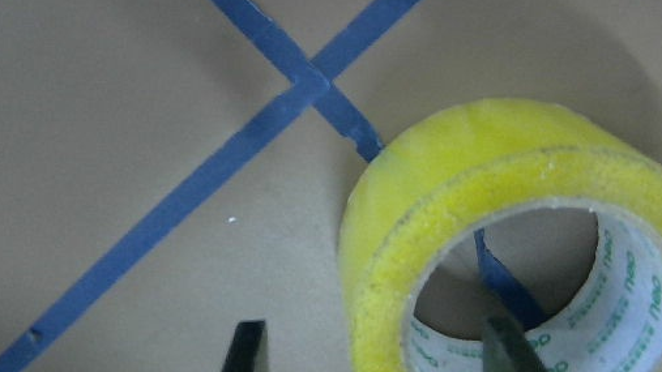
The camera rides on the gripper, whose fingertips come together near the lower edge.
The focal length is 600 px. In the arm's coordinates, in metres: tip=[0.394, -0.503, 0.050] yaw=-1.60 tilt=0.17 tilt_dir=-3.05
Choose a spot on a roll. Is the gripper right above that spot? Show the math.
Roll: pixel (641, 334)
Going straight down, the gripper lands at: (372, 337)
Error right in the image ≈ 0.086 m
Error up in the image ≈ -0.013 m
Image right, in the arm's axes = (cos(yaw), sin(yaw)) = (cos(-1.60), sin(-1.60)) = (-0.029, -1.000)
Image up, in the arm's axes = (-sin(yaw), cos(yaw)) = (1.000, -0.029)
Move = error right * image right + error up * image up = 0.086 * (-0.029, -1.000) + (-0.013) * (1.000, -0.029) = (-0.015, -0.086) m
Goal = tip + move = (0.394, -0.503) + (-0.015, -0.086) = (0.379, -0.589) m
Length of the move = sqrt((-0.015)^2 + (-0.086)^2) = 0.087 m
Lined up (within 0.02 m)? 0.087 >= 0.02, so no
